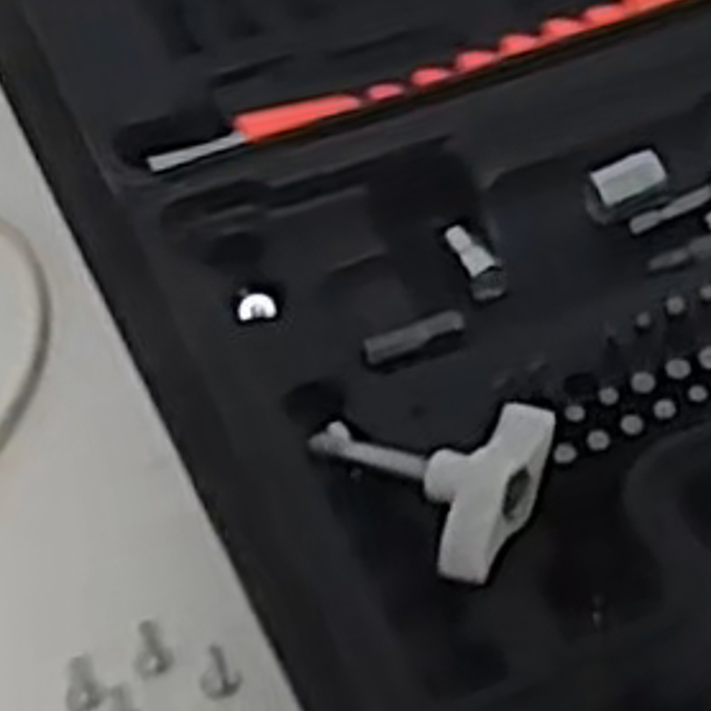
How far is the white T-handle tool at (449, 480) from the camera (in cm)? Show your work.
Edge pixels: (308, 447), (553, 447)
Physical size parallel to the image plane ≈ 4.7 cm
Size in pixels = 553 - 308 = 245 px
Focal length ≈ 1690 px
Depth = focal length · physical size / size in pixels = 1690 · 4.7 / 245 = 32.4 cm
